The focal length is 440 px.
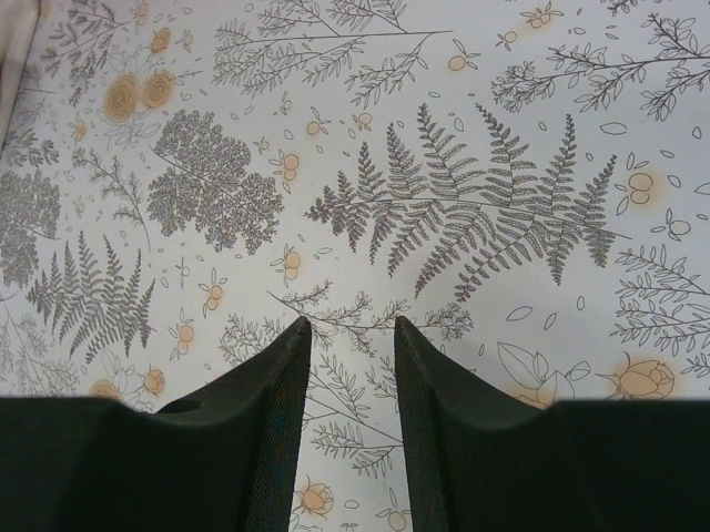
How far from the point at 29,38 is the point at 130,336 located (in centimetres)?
32.0

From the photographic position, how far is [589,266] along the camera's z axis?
0.623 ft

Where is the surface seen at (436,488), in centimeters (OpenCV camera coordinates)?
(1.3, 3.4, 6.8)

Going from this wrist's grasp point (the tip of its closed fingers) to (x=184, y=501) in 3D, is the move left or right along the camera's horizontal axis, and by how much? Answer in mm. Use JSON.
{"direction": "left", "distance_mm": 18}

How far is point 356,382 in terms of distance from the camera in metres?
0.233

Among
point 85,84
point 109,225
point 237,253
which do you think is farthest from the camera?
point 85,84

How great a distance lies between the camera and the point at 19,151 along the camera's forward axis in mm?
396

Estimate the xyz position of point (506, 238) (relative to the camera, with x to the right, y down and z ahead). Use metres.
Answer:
(0.072, -0.015, 0.206)

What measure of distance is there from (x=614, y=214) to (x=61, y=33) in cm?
46.1

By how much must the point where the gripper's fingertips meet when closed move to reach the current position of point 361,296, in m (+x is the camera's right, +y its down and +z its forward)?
(0.004, -0.005, 0.087)

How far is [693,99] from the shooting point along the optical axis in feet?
0.586

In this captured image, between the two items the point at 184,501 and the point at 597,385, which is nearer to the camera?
the point at 184,501

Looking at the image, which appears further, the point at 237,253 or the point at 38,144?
the point at 38,144

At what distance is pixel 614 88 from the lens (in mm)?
192

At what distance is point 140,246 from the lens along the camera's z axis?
0.314 meters

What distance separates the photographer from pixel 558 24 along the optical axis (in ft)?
0.669

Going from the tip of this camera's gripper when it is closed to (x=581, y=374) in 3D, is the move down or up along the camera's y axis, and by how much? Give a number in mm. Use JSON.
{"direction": "down", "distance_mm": 26}

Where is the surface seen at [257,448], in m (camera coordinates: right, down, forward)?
(-0.016, 0.028, 0.069)

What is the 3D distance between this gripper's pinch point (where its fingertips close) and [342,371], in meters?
0.095

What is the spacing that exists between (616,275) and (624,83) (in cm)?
8.5

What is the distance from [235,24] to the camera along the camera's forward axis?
29.3 centimetres

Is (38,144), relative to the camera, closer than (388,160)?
No

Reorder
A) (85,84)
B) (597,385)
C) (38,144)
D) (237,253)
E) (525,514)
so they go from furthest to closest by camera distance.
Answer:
(38,144)
(85,84)
(237,253)
(597,385)
(525,514)

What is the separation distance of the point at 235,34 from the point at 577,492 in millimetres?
329

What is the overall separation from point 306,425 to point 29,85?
407 millimetres

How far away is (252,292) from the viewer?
26.8cm

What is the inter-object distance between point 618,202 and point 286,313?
17.7 centimetres
